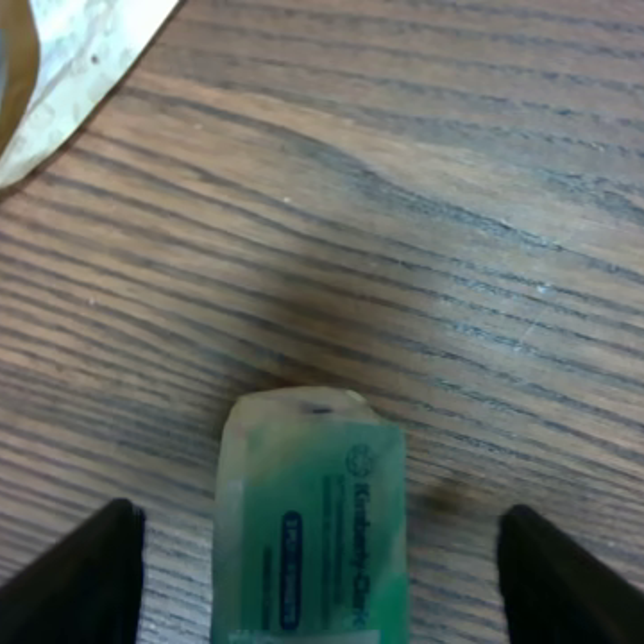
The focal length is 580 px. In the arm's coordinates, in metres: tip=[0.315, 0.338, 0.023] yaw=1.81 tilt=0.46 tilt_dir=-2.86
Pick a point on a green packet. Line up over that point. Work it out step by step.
Green packet: at (312, 578)
Spot straight below the gripper: (335, 531)
Error right in the image ≈ -0.003 m
Error up in the image ≈ 0.002 m
Image right, in the arm's axes = (cos(yaw), sin(yaw)) = (cos(1.81), sin(1.81)) = (-0.237, 0.972)
Image up, in the arm's axes = (-sin(yaw), cos(yaw)) = (-0.972, -0.237)
Move = error right × image right + error up × image up = -0.003 × (-0.237, 0.972) + 0.002 × (-0.972, -0.237) = (-0.001, -0.003) m
Goal = tip + move = (0.315, 0.338) + (-0.001, -0.003) = (0.314, 0.335) m
Distance to move = √((-0.001)² + (-0.003)²) = 0.003 m
Already lined up (within 0.02 m)? 0.003 < 0.02, so yes
